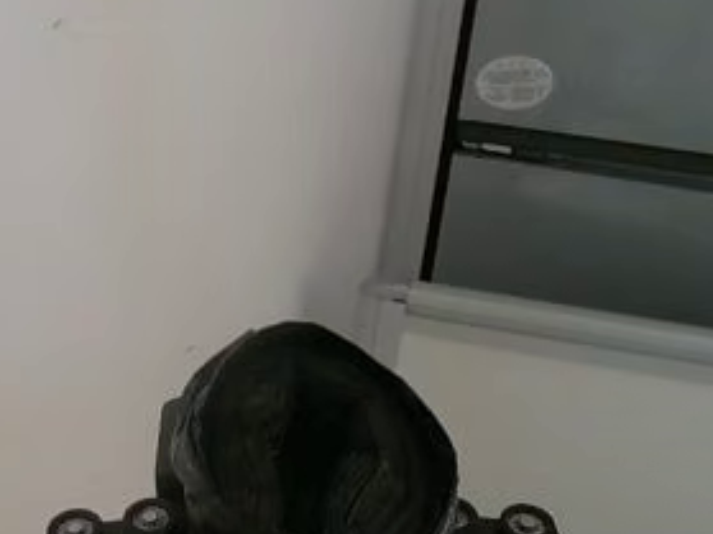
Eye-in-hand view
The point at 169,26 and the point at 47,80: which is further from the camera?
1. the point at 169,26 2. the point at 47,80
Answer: 1
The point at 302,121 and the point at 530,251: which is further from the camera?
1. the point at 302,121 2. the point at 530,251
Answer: 2
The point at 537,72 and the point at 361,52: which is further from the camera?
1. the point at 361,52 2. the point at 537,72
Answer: 2
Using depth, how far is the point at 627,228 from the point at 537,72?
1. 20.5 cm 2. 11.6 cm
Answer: 1
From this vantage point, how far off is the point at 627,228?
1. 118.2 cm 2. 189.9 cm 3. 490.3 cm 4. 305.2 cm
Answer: 1
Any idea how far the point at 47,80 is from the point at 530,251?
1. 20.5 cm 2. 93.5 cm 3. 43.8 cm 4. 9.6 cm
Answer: 2
